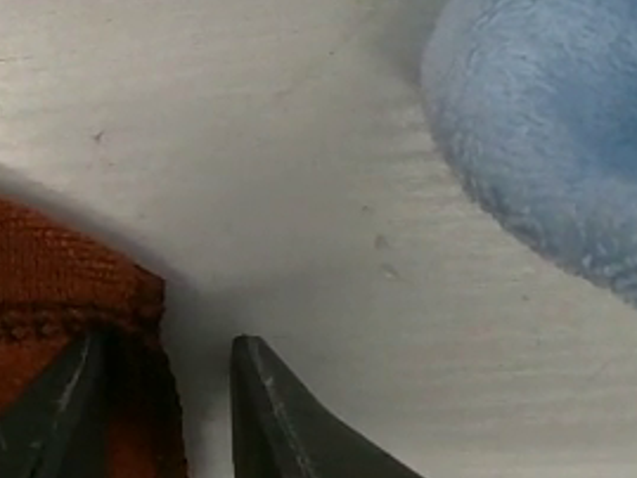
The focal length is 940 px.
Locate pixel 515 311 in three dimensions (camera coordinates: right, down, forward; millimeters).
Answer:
(30, 11, 149)

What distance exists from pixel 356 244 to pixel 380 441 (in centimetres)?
3.6

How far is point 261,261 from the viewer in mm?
145

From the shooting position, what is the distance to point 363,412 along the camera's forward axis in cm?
15.6

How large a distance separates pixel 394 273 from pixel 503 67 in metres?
0.048

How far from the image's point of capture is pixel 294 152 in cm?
13.8

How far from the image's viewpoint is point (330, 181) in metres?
0.140

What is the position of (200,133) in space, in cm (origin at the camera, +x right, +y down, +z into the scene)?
(-1.8, -1.6, 13.6)

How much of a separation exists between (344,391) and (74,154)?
58mm

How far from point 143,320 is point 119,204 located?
0.019 metres

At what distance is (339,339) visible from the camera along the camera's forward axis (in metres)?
0.151

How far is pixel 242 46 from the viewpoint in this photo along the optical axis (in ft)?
0.432

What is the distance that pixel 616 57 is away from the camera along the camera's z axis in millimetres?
106

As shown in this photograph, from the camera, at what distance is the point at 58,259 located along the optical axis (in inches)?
5.50

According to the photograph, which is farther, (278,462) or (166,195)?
(166,195)

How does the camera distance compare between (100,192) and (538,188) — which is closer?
(538,188)

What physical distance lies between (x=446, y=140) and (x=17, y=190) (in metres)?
0.067

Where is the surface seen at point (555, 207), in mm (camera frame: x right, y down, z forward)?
(23, -3, 99)

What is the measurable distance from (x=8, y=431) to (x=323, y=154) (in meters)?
0.063

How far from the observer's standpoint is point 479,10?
0.110 metres

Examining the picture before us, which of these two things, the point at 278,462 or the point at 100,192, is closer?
the point at 278,462
